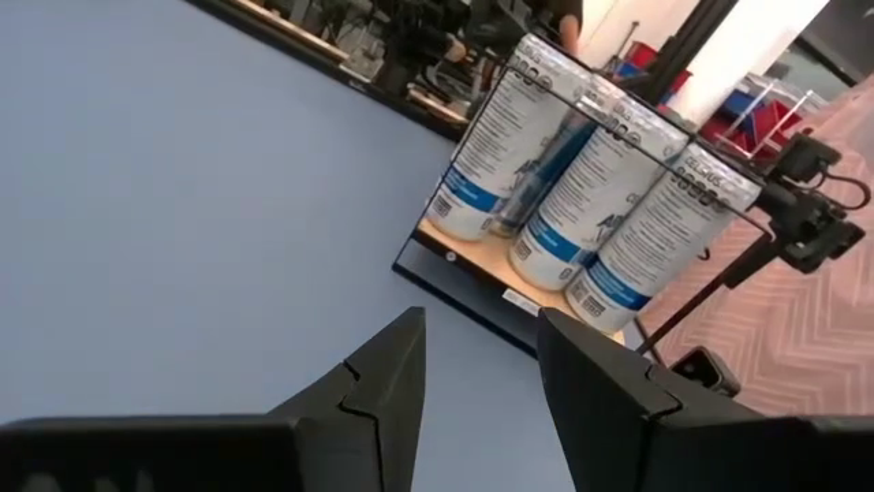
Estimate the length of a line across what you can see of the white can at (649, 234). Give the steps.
Actual size ~ 5.5 cm
Opposite edges: (629, 217), (686, 266)
Size in pixels = sqrt((686 - 629)**2 + (266 - 217)**2) = 75 px
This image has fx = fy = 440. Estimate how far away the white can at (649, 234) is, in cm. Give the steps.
Depth = focal length * actual size / size in pixels = 440 * 5.5 / 75 = 32.3 cm
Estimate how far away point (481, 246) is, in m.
0.378
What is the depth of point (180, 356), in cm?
20.8
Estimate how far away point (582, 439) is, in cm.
8.0
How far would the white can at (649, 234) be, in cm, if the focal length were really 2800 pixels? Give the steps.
Depth = focal length * actual size / size in pixels = 2800 * 5.5 / 75 = 205.3 cm
